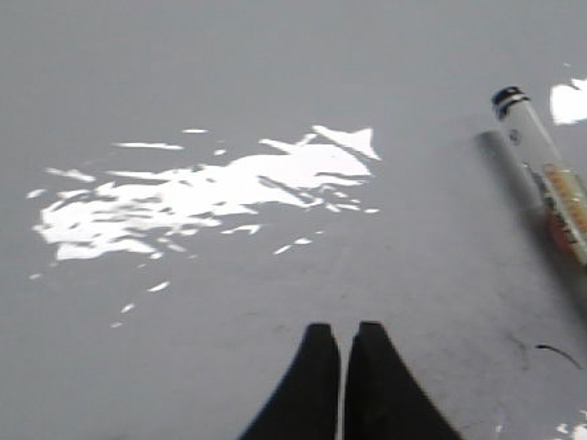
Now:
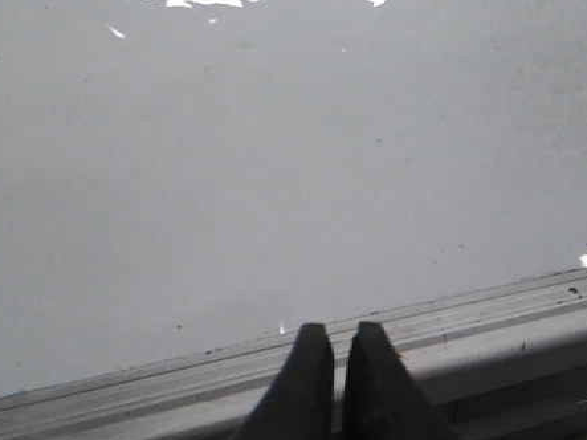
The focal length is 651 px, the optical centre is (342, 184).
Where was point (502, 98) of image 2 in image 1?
hidden
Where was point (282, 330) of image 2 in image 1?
out of view
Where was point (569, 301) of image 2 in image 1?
out of view
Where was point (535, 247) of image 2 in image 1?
out of view
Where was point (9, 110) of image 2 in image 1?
out of view
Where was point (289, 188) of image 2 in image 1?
out of view
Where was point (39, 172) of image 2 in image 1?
out of view
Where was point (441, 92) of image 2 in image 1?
hidden
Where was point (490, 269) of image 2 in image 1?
out of view
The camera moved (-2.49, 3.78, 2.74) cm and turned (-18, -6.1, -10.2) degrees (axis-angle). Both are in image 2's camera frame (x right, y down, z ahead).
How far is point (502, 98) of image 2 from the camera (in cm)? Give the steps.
Match in image 1: hidden, so can't triangulate
Depth: about 19.8 cm
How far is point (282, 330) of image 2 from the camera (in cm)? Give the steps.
Match in image 1: out of view, so can't triangulate
Depth: about 17.1 cm
